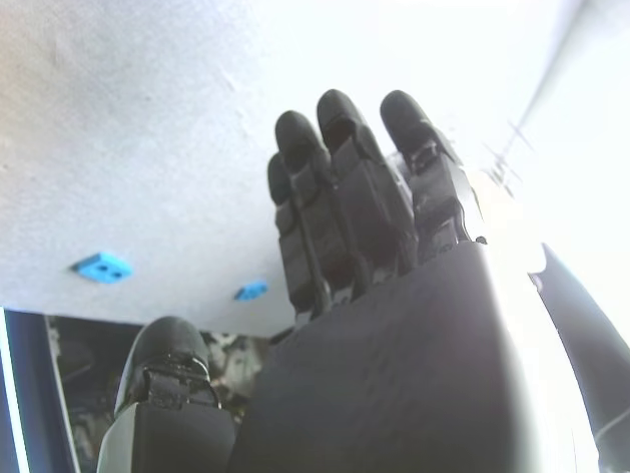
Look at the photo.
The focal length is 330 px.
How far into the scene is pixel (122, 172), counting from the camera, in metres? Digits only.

0.241

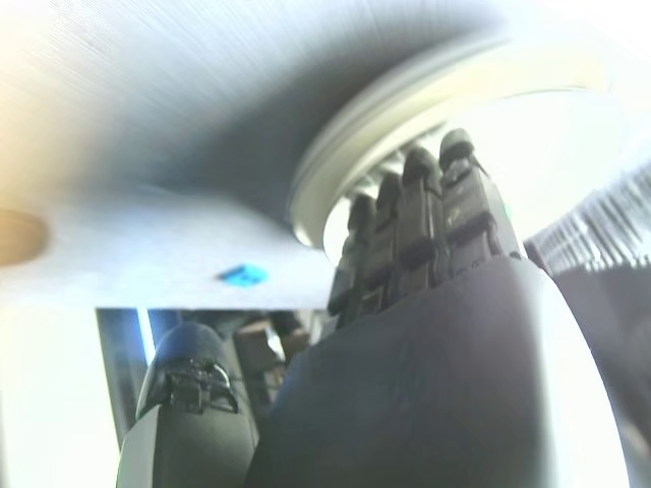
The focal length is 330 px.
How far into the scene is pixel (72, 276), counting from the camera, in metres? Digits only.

0.204

